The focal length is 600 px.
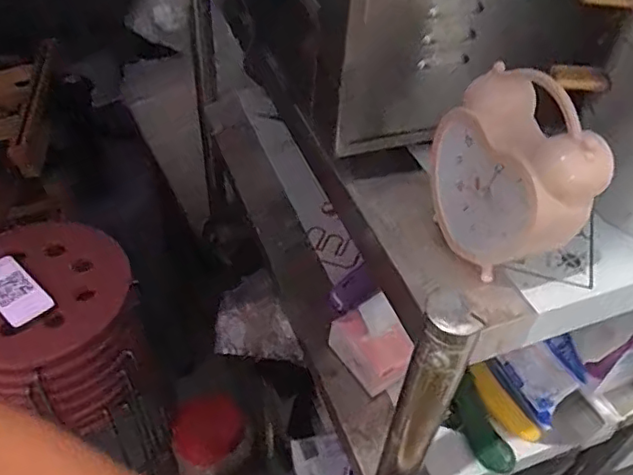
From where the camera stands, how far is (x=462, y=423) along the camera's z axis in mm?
649

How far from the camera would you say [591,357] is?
0.60 m

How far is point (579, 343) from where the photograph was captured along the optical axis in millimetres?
609

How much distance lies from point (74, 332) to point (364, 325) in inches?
21.36

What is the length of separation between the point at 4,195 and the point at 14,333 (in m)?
0.31

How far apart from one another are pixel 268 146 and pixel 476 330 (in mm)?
737

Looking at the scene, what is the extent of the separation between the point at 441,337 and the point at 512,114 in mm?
143

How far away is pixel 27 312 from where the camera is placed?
975 mm

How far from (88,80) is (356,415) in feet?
2.78

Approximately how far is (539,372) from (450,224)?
1.014 feet

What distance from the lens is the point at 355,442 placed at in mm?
685

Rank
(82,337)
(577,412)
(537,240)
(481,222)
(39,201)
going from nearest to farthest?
(537,240) → (481,222) → (577,412) → (82,337) → (39,201)

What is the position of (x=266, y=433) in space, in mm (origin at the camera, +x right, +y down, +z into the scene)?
(-107, 422, 1286)

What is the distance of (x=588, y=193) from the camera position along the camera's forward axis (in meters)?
0.34

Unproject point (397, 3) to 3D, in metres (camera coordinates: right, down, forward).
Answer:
(0.053, -0.152, 0.387)

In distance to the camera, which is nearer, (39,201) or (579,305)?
(579,305)

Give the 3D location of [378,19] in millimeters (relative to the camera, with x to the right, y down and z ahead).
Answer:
(41, -143, 392)

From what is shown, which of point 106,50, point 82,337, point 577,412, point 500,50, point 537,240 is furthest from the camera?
point 106,50

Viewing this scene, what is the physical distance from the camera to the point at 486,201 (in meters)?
0.40

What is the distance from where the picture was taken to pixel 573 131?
1.085ft

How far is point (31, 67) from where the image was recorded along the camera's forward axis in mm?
1063

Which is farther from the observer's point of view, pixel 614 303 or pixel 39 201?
pixel 39 201

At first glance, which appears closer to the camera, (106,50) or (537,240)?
(537,240)
